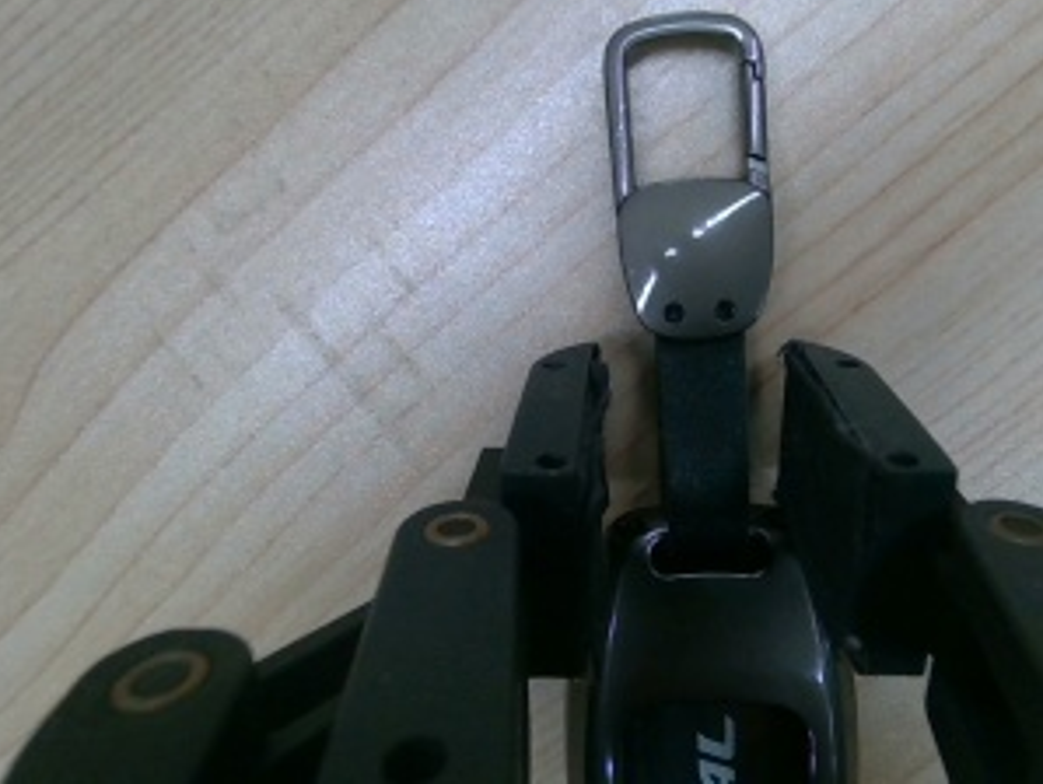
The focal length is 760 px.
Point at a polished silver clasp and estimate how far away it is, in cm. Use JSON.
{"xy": [694, 236], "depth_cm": 8.6}
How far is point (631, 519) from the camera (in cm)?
9.0
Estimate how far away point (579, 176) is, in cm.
10.8
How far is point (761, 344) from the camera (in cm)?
10.8
